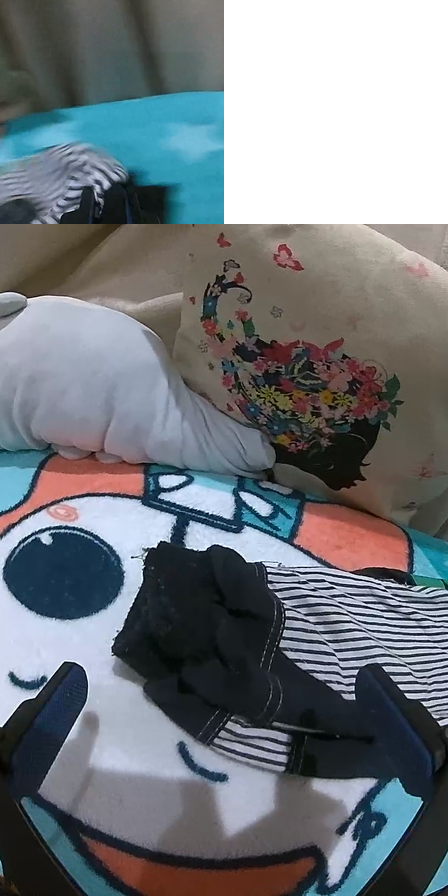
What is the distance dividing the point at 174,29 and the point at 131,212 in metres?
0.216

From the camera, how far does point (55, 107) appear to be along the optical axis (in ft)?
1.079

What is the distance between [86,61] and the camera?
277 millimetres

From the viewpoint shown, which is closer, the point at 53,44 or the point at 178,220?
the point at 178,220

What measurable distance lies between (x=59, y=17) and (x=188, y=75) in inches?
7.03

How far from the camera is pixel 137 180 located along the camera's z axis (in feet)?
0.639

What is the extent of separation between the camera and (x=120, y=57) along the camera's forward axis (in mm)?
267

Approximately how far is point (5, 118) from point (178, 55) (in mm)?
253

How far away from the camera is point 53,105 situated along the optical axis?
0.325m

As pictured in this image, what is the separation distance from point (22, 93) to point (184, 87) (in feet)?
0.742

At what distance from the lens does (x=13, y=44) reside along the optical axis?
0.776 ft

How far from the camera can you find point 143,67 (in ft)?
0.918

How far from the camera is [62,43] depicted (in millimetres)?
264

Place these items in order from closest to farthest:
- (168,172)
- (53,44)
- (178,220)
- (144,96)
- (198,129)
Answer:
(178,220)
(168,172)
(198,129)
(53,44)
(144,96)

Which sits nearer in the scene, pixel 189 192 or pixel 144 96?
pixel 189 192

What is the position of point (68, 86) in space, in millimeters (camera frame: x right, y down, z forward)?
(-60, -36, 312)

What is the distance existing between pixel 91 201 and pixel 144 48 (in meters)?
0.205

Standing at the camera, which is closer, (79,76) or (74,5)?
(74,5)

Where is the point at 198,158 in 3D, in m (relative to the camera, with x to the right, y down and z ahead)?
(0.083, 0.043, 0.199)

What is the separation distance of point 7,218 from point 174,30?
26.5 cm

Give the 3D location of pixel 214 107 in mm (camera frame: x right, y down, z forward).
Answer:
(120, -7, 245)

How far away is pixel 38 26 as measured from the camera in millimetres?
240

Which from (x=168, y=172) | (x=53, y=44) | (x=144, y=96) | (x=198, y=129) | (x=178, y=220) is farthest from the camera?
(x=144, y=96)
